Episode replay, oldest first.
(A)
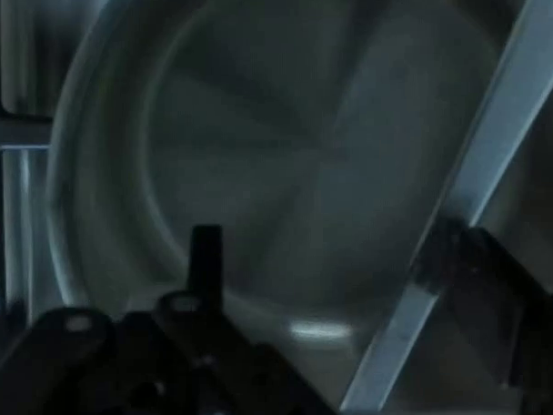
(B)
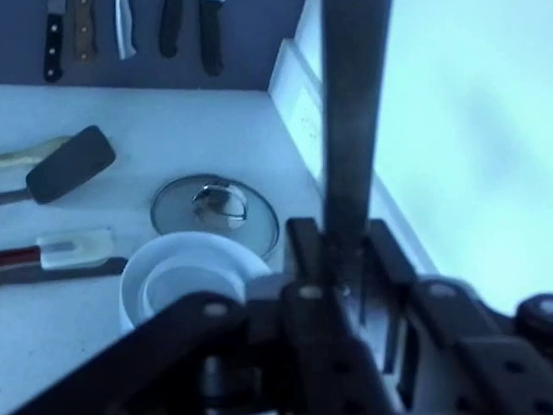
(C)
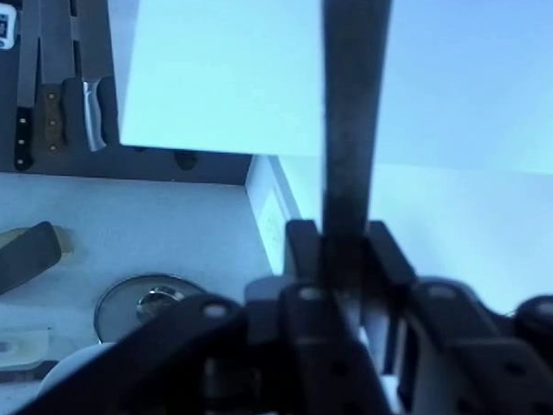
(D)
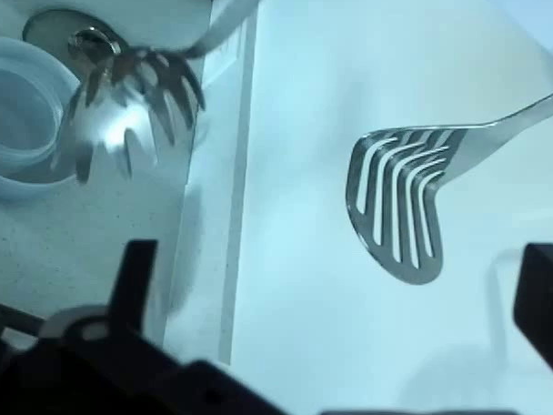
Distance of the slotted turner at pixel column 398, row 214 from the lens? The depth is 39.9 cm.
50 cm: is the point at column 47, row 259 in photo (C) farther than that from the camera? yes
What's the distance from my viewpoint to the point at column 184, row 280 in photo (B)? Roughly 72.2 cm.
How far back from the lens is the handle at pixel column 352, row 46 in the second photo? That's 11.6 cm.
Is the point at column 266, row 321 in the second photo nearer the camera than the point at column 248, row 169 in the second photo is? yes
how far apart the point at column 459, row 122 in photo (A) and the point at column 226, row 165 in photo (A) Just about 9.3 cm.
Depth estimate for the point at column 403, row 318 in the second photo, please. Maybe 13.5 cm.
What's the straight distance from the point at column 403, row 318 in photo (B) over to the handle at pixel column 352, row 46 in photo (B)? 5.4 cm
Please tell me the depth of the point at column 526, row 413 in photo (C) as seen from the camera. 9.2 cm.
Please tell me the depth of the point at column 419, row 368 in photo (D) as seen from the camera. Roughly 47.7 cm.
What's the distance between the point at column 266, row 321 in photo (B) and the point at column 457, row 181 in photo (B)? About 64.4 cm apart.
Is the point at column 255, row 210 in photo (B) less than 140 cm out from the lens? yes
